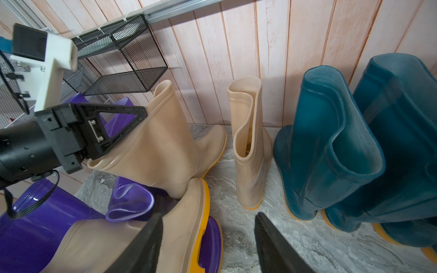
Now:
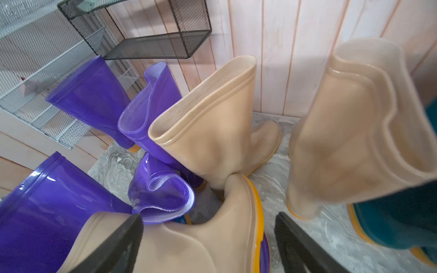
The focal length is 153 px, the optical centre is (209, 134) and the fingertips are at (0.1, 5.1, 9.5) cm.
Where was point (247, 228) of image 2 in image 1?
[193, 220]
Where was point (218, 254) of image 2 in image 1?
[165, 239]
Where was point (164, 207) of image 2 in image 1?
[129, 209]
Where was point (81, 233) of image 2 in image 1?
[64, 238]
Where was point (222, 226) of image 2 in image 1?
[171, 220]
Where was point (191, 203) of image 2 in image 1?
[151, 205]
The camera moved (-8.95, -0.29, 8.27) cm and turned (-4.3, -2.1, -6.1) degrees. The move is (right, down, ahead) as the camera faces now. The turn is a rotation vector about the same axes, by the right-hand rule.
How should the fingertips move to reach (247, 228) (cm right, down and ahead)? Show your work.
Match in image 1: (193, 220)
Lens distortion: small
With the camera's turn undone = (193, 220) rotated by (4.3, 2.1, 6.1) degrees = (191, 203)
Shift in x = 191 − 247 = -56 px
Pixels from centre = 191 − 209 = -18 px
Depth = (focal length × move right − pixels from centre × move ahead) ÷ shift = (153 × (-8.95) − (-18) × 8.27) ÷ (-56) = (-1369.35 − (-148.86)) ÷ (-56) = -1220.49 ÷ (-56) = 21.8 cm
Right of the camera ≈ 5.5 cm
Down from the camera ≈ 12.6 cm
Offset = (right, down, depth) − fingertips = (5.5, 12.6, 21.8) − (0.1, 5.1, 9.5) = (5.4, 7.5, 12.3) cm
Between the fingers? no
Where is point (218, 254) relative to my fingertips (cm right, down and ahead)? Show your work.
Match in image 1: (165, 239)
Lens distortion: small
With the camera's turn undone = (165, 239) rotated by (4.3, 2.1, 6.1) degrees = (163, 217)
Shift in x = 163 − 218 = -55 px
Pixels from centre = 163 − 209 = -46 px
Depth = (focal length × move right − pixels from centre × move ahead) ÷ shift = (153 × (-8.95) − (-46) × 8.27) ÷ (-55) = (-1369.35 − (-380.42)) ÷ (-55) = -988.93 ÷ (-55) = 18.0 cm
Right of the camera ≈ 1.1 cm
Down from the camera ≈ 13.2 cm
Offset = (right, down, depth) − fingertips = (1.1, 13.2, 18.0) − (0.1, 5.1, 9.5) = (1.0, 8.1, 8.5) cm
Between the fingers? no
